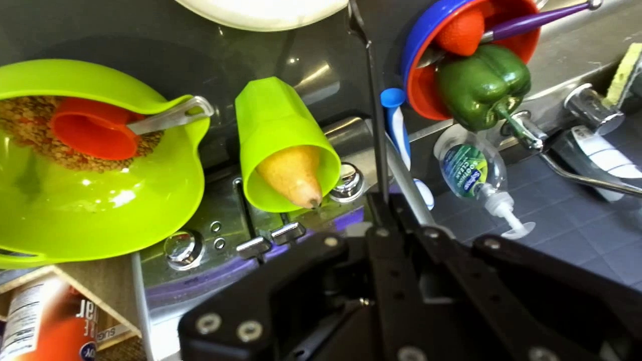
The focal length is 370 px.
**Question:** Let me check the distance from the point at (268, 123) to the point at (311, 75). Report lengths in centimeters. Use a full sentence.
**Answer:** distance from the point at (268, 123) to the point at (311, 75) is roughly 9.8 centimeters

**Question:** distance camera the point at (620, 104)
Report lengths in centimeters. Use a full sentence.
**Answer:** Seen from the camera, the point at (620, 104) lies at a depth of 51.5 centimeters.

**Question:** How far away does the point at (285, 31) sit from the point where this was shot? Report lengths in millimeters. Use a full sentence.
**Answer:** Along the camera's viewing axis, the point at (285, 31) is 330 millimeters out.

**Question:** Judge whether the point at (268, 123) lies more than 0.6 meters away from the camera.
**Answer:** No

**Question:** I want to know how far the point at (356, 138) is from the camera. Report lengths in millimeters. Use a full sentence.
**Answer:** Along the camera's viewing axis, the point at (356, 138) is 383 millimeters out.

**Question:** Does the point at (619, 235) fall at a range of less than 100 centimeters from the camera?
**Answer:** Yes

